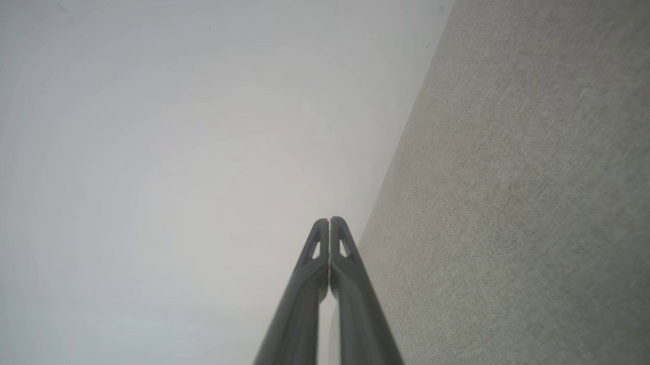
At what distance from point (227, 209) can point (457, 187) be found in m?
0.577

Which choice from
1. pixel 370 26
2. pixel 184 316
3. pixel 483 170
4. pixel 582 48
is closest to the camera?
pixel 582 48

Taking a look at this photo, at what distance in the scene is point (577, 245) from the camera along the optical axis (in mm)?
127

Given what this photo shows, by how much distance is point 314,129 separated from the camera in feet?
1.955

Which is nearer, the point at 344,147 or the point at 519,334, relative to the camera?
the point at 519,334

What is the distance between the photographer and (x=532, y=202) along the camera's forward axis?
0.155m

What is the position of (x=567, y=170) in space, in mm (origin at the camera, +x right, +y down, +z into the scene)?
(138, -5, 137)

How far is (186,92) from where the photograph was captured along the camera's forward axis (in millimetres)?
545

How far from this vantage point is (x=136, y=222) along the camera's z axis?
66.3 centimetres

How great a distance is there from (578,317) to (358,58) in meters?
0.526

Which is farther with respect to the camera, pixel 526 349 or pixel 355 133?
pixel 355 133

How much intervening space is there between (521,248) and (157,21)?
674 mm

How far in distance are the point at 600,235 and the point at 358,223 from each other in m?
0.609

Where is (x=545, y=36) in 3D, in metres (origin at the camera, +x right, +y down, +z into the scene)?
(0.151, -0.099, 0.164)

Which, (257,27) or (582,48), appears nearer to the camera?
(582,48)

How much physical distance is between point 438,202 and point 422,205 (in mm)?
32

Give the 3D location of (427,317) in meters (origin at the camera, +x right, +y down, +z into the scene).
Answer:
(0.102, 0.136, 0.244)

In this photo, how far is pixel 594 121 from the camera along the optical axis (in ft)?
0.412

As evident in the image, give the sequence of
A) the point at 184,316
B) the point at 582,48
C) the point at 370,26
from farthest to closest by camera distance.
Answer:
1. the point at 184,316
2. the point at 370,26
3. the point at 582,48

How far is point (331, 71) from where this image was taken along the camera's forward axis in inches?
21.26

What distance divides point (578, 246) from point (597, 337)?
0.044 meters

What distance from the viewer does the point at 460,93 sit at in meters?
0.257

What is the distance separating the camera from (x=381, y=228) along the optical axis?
41.7cm
